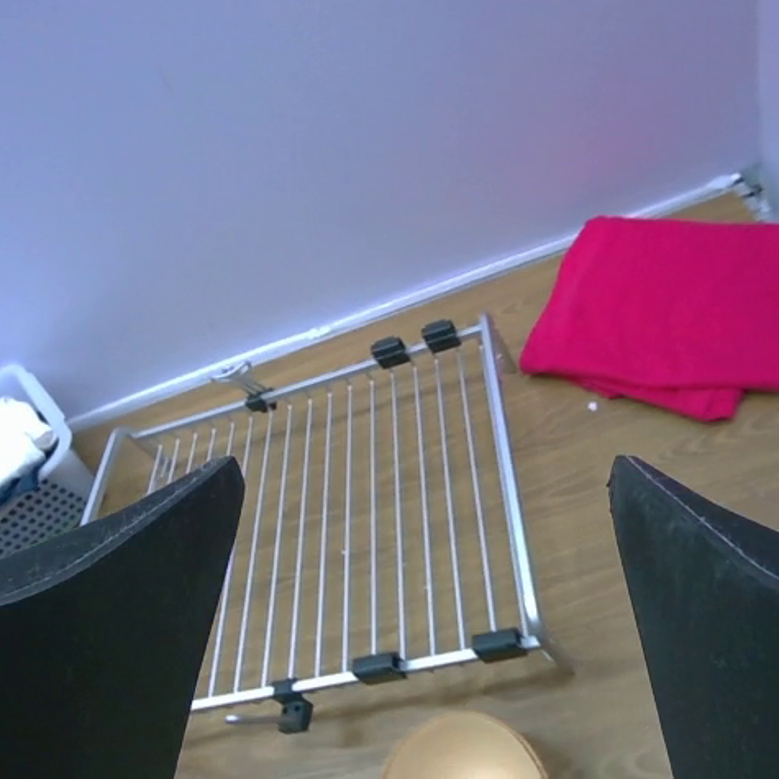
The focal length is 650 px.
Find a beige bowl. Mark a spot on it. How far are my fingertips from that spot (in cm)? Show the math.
Where the fingertips would meet: pixel (422, 474), depth ≈ 14.9 cm
Beige bowl: pixel (468, 745), depth ≈ 41.9 cm
Ahead = object depth − fingertip depth = 41.9 − 14.9 = 27.0 cm
Right of the fingertips ≈ 1.9 cm
Down from the fingertips ≈ 21.4 cm
Straight-line distance = √(ahead² + right² + down²) = √(27.0² + 1.9² + 21.4²) = 34.5 cm
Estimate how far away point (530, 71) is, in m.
0.625
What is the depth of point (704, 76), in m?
0.647
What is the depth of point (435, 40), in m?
0.594
